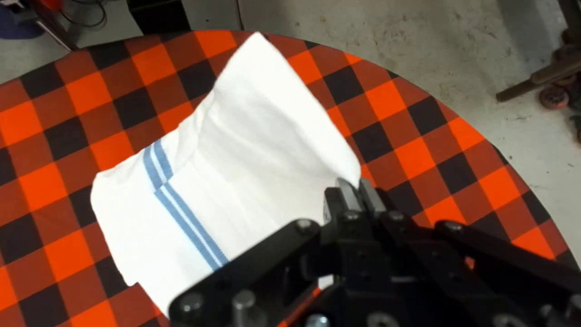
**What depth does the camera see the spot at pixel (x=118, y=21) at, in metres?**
1.242

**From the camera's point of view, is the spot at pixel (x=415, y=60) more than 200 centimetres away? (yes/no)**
No

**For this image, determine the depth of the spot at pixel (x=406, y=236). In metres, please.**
0.116

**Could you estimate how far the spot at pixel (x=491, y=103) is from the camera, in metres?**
1.253

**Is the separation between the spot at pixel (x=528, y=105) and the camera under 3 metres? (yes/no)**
Yes

